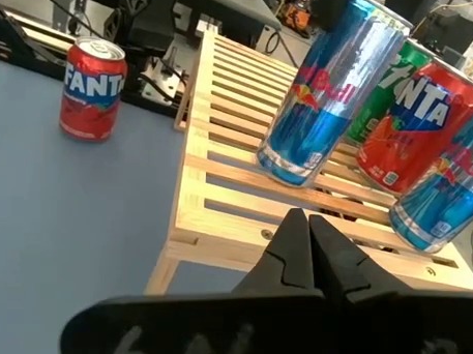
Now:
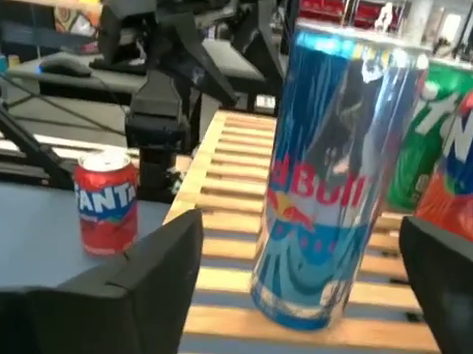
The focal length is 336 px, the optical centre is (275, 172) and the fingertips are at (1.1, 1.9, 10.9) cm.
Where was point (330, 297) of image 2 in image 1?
[311, 162]
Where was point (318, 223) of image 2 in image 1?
[322, 108]
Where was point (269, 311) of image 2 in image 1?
[271, 165]
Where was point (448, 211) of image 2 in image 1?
[389, 141]
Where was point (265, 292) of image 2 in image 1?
[271, 152]
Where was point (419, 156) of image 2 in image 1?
[375, 104]
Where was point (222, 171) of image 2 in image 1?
[221, 81]
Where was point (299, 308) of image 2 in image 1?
[291, 165]
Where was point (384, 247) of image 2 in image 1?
[339, 160]
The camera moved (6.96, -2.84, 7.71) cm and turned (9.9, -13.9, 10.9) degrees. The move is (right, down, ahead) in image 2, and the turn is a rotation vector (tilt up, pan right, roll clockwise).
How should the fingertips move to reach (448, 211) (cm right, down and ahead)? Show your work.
Same point in image 1: (389, 141)
Lens distortion: small
With the camera's turn undone = (389, 141) rotated by (-9.9, 13.9, -10.9) degrees = (485, 167)
Disparity in y = 167 - 211 = -44 px
Pixels from centre = 167 - 172 = -5 px
Depth = (focal length · move down - pixels from centre · move ahead) / disparity = (336 · (-2.84) - (-5) · 7.71) / (-44) = (-954.24 - (-38.55)) / (-44) = -915.69 / (-44) = 20.8 cm
Right of the camera = (x - centre x) · depth / focal length = (448 - 275) · 20.8 / 336 = 10.7 cm
Down from the camera = (y - centre y) · depth / focal length = (211 - 172) · 20.8 / 336 = 2.4 cm
Offset = (right, down, depth) - fingertips = (10.7, 2.4, 20.8) - (1.1, 1.9, 10.9) = (9.6, 0.5, 9.9) cm
Would closing now pinch that exact spot? no
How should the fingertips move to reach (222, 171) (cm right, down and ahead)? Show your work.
Same point in image 1: (221, 81)
Lens distortion: small
With the camera's turn undone = (221, 81) rotated by (-9.9, 13.9, -10.9) degrees = (293, 145)
Disparity in x = 293 - 222 = 71 px
Pixels from centre = 293 - 275 = 18 px
Depth = (focal length · move right - pixels from centre · move ahead) / disparity = (336 · 6.96 - 18 · 7.71) / 71 = (2338.56 - 138.78) / 71 = 2199.78 / 71 = 31.0 cm
Right of the camera = (x - centre x) · depth / focal length = (222 - 275) · 31.0 / 336 = -4.9 cm
Down from the camera = (y - centre y) · depth / focal length = (171 - 172) · 31.0 / 336 = -0.1 cm
Offset = (right, down, depth) - fingertips = (-4.9, -0.1, 31.0) - (1.1, 1.9, 10.9) = (-6.0, -2.0, 20.1) cm
Would closing now pinch that exact spot? no
